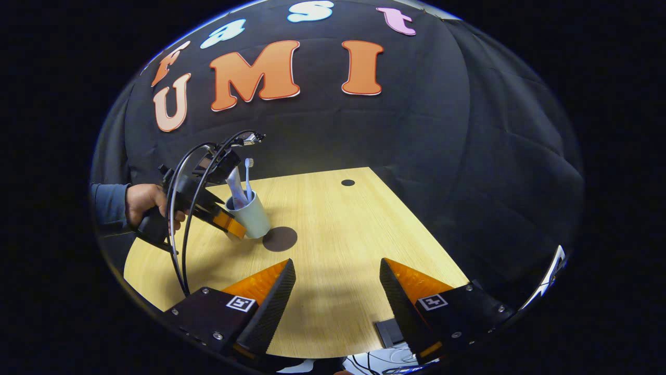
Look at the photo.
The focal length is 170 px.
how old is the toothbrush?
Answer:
can't tell from a photo
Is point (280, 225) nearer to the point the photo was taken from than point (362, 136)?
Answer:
Yes
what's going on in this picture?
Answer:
a fisheye view from a gripper with orange and black fingers over a light wooden table, where a hand on the left holds another device next to a cup with a toothbrush in it, with colourful letters on a black backdrop behind.
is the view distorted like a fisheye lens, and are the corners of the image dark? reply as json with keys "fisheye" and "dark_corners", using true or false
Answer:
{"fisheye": true, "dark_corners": true}
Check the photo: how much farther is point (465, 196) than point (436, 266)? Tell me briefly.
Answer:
Roughly 30.0 centimetres farther from the camera.
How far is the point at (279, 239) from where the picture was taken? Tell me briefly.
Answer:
The depth is 39.4 centimetres.
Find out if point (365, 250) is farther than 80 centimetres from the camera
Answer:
No
